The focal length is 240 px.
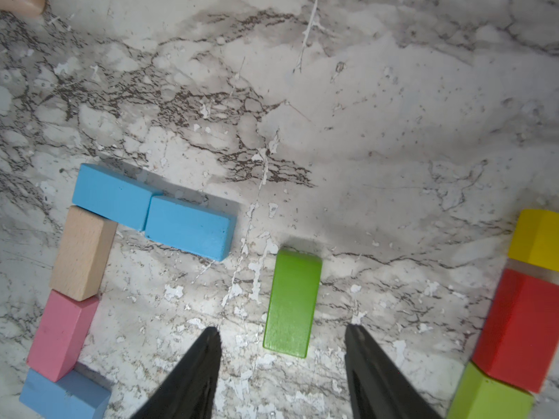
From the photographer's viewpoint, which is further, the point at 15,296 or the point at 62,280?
the point at 15,296

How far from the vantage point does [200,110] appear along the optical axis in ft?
0.553

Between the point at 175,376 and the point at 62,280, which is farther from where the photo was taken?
the point at 62,280

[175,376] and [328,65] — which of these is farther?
[328,65]

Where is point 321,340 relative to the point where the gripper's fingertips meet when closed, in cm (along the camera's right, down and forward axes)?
(3.0, 3.6, 7.1)

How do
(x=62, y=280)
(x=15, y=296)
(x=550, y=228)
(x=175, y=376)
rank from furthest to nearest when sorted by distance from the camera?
(x=15, y=296), (x=62, y=280), (x=550, y=228), (x=175, y=376)

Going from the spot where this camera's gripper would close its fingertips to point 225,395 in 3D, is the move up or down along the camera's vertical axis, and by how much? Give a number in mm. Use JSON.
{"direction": "down", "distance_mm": 80}

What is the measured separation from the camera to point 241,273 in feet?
0.560

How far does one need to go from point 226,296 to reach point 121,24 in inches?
8.00

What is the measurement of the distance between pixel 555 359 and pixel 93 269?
1.051 feet

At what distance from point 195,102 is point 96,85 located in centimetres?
8.0

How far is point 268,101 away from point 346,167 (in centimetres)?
6.9

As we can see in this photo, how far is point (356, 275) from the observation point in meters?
0.162

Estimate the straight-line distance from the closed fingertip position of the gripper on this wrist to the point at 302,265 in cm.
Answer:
6.0

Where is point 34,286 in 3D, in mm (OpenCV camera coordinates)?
(-202, 59, 192)

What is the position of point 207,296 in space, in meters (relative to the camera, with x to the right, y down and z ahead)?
(-0.054, 0.060, 0.175)

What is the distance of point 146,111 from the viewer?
0.173 m

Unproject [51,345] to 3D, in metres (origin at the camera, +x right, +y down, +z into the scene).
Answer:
(-0.171, 0.095, 0.175)

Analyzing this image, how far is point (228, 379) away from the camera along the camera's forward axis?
17.5cm

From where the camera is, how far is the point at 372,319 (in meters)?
0.162

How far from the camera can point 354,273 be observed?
0.162 metres

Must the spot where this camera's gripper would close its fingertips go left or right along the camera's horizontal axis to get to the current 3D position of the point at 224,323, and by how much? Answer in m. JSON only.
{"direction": "left", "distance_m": 0.040}

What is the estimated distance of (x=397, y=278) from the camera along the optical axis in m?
0.159

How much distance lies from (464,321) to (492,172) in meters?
0.092

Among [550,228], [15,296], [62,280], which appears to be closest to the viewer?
[550,228]

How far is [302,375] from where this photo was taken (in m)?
0.169

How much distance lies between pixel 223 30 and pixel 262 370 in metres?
0.229
